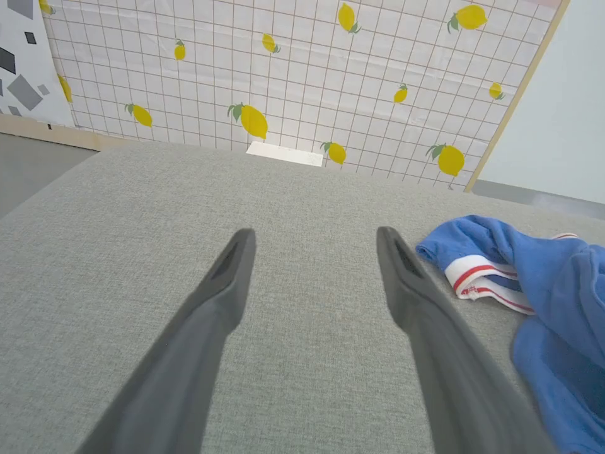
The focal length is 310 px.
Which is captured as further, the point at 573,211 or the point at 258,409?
the point at 573,211

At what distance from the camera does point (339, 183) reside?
0.385 m

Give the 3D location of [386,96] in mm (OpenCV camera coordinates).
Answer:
(222, -347, 797)

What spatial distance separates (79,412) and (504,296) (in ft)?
0.986

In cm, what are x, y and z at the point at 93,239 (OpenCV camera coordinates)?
(-17.3, 1.1, 25.4)

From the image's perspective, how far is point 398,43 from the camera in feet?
2.355

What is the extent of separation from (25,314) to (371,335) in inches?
9.09

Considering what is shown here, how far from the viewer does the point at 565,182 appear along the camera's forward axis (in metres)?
1.098

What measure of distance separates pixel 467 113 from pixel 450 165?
6.14 inches

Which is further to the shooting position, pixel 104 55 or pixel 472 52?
pixel 104 55

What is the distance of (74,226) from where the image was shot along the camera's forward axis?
26.6 cm

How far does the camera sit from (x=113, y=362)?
18.1 centimetres

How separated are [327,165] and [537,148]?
74.6cm

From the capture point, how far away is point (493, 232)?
0.271 m

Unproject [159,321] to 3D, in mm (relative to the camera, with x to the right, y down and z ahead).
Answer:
(-94, 62, 203)

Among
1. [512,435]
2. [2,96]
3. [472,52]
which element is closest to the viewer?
[512,435]

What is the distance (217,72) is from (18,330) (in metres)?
0.779

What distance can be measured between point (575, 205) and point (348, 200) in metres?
1.279

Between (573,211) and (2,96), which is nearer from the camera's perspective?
(2,96)

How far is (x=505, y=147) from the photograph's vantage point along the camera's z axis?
103.6 centimetres

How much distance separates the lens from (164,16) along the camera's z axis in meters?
0.728

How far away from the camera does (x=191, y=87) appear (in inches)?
32.94

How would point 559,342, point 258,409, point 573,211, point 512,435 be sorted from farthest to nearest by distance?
1. point 573,211
2. point 559,342
3. point 258,409
4. point 512,435
